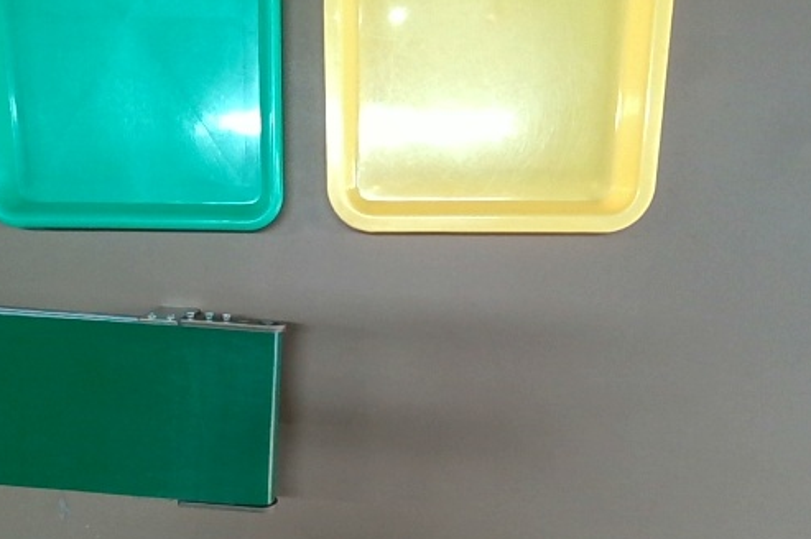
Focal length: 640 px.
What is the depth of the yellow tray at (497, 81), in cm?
50.6
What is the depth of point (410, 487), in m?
0.597
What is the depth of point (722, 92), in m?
0.514
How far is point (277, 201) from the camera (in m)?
0.526
